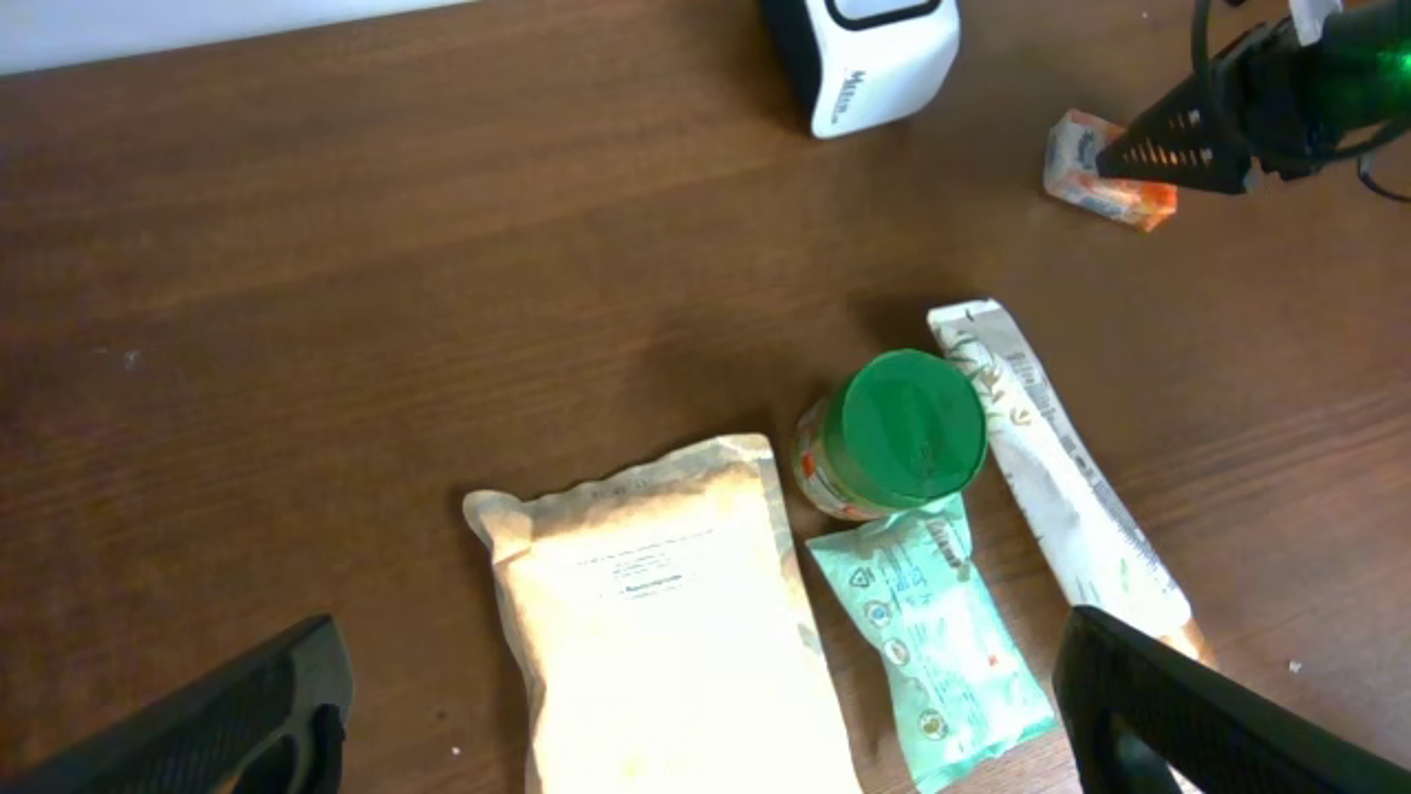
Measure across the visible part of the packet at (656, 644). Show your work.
True size ≈ 13.3 cm
Opposite edges: (526, 674), (810, 609)
Size in the image = sqrt((810 - 526)^2 + (674 - 609)^2) = 291 px
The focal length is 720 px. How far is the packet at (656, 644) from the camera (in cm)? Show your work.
Depth = focal length * true size / size in the image = 720 * 13.3 / 291 = 32.9 cm
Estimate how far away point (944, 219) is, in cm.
43.1
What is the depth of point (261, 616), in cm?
31.8
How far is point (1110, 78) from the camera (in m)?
0.482
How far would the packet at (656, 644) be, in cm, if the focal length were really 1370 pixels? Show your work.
Depth = focal length * true size / size in the image = 1370 * 13.3 / 291 = 62.6 cm
